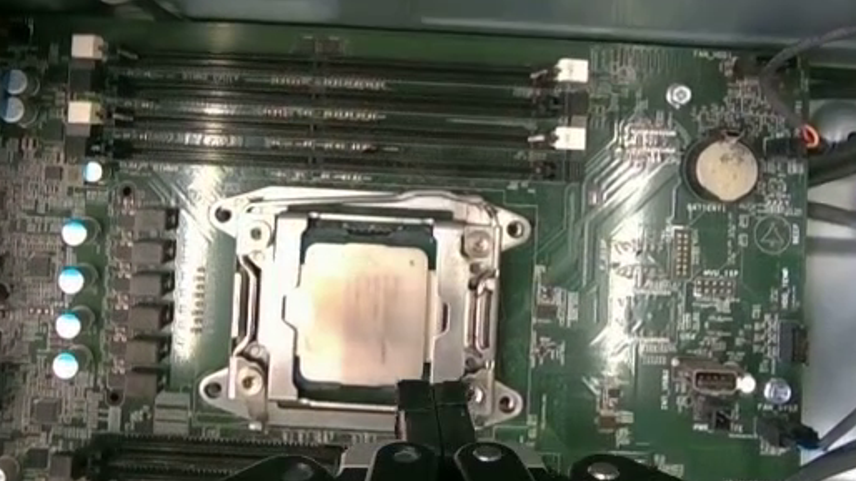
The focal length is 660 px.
Q: The coin battery at (x=726, y=168) — how wide is it in reality in millimetres?
A: 23mm
Q: camera to the coin battery at (x=726, y=168) distance pls
In millimetres, please.
A: 210mm
Q: Tell me the distance from the viewpoint to the cpu cover at (x=248, y=280). In millimetres, please.
A: 208mm
